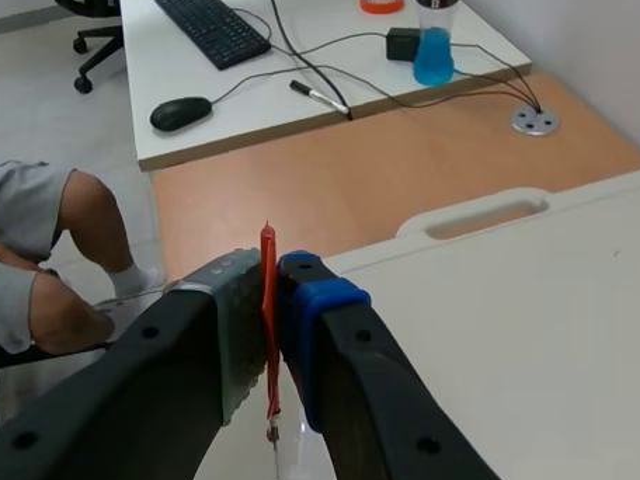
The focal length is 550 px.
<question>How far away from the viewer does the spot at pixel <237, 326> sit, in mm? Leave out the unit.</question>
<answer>110</answer>
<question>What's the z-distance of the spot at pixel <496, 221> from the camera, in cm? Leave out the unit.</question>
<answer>44.2</answer>
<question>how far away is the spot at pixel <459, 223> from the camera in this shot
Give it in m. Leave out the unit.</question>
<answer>0.436</answer>
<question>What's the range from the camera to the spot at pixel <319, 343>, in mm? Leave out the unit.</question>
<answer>99</answer>
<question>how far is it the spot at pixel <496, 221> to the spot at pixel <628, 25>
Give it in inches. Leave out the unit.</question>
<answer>19.5</answer>
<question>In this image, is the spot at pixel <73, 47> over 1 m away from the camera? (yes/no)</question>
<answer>yes</answer>
